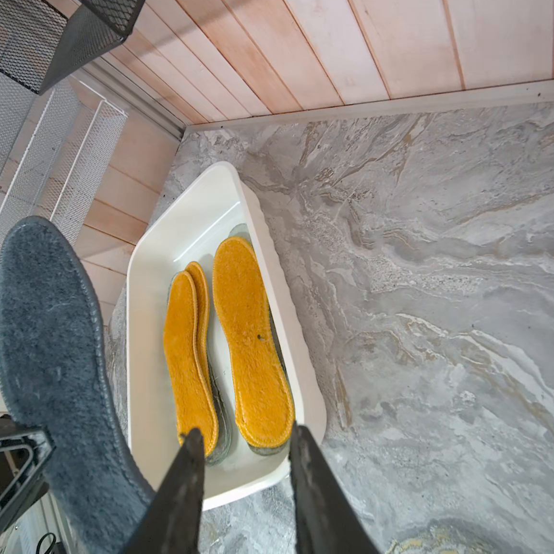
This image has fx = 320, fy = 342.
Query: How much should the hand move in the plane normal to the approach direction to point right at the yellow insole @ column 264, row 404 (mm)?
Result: right: 12, down: 176
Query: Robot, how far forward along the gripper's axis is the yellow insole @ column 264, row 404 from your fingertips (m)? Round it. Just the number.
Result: 0.17
